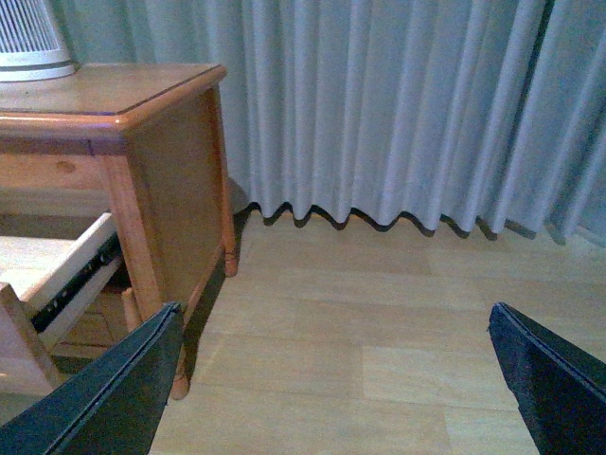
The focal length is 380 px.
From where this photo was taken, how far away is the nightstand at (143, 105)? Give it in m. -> 0.46 m
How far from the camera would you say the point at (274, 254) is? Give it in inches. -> 42 in
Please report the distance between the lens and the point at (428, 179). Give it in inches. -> 41 in
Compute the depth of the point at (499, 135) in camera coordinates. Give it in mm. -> 929 mm
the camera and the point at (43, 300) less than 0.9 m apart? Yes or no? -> yes
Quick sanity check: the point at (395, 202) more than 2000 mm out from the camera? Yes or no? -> no
